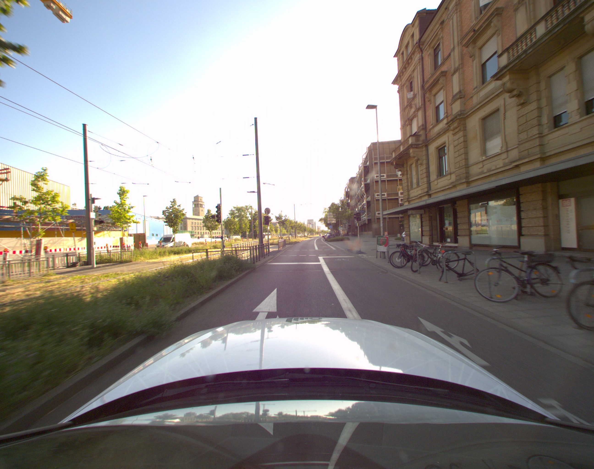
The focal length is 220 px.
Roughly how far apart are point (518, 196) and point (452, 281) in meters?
8.02

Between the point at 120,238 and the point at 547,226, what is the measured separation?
38.2 m

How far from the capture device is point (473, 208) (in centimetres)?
1351

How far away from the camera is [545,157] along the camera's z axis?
9481mm

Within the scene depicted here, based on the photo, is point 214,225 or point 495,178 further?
point 214,225

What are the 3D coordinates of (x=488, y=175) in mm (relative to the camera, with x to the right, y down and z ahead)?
(10412, -3175, 12358)

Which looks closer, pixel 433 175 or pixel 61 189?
pixel 433 175

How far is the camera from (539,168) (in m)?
8.04

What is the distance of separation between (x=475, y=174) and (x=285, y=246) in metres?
18.1

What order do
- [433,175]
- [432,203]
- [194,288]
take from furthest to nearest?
[433,175], [432,203], [194,288]

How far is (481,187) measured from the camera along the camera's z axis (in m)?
10.6

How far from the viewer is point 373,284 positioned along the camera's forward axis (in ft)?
21.5

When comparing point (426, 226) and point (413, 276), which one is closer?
point (413, 276)

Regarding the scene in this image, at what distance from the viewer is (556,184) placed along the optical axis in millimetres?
9417

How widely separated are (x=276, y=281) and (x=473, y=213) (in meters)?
13.2

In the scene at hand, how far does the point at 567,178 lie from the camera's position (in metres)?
8.96

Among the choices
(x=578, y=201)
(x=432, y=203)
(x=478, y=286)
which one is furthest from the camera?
(x=432, y=203)

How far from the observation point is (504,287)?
4.62 m

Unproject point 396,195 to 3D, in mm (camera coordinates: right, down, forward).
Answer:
(20948, -8196, 48910)

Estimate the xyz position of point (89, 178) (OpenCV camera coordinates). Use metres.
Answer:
(-15.07, -3.88, 15.82)

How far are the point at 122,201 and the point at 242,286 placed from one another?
3063 centimetres

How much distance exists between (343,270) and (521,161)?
965cm

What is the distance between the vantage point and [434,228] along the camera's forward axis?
696 inches
